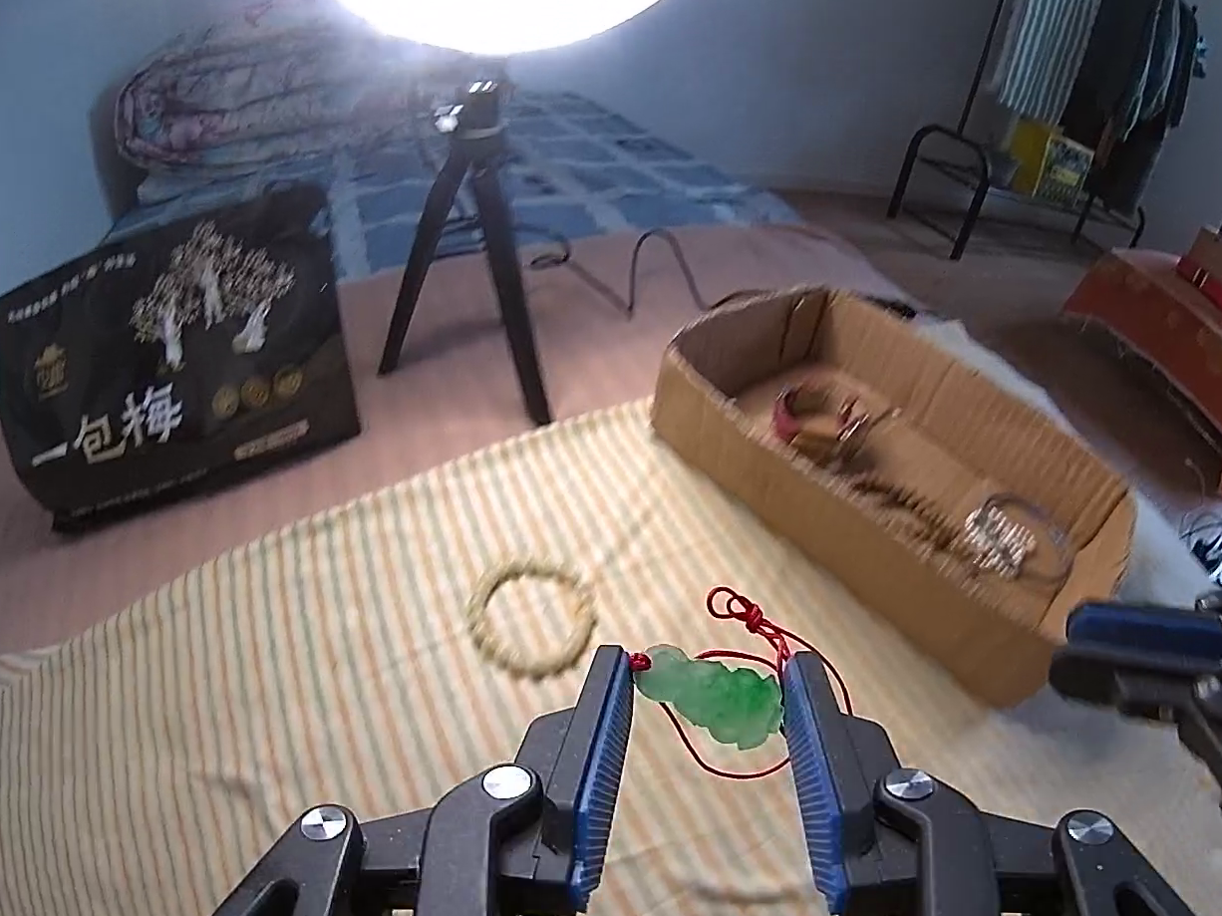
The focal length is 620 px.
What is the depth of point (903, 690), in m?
0.269
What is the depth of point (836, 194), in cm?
191.9
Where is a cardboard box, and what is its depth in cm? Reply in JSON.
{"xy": [963, 442], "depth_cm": 38.8}
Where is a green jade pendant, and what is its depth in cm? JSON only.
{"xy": [737, 708], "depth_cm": 11.8}
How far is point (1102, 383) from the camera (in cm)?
133.8
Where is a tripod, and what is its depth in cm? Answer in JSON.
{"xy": [476, 128], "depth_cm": 26.3}
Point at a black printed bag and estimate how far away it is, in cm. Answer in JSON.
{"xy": [243, 352], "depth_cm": 25.2}
